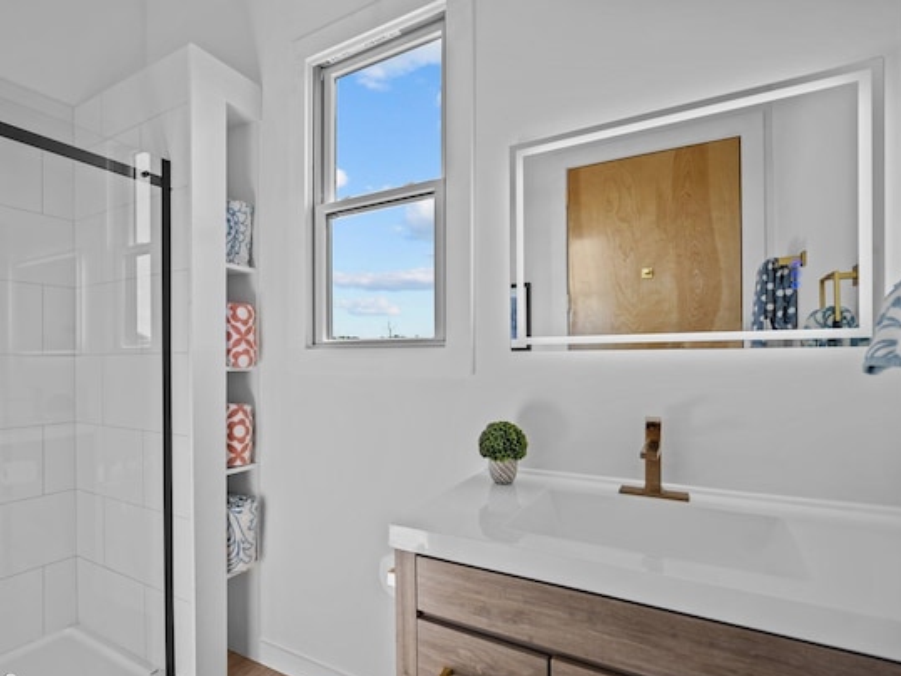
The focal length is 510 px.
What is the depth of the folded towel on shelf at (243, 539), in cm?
196.4
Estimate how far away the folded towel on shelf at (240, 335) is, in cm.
195.6
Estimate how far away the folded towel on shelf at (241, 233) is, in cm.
197.8
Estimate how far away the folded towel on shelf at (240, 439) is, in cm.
197.2
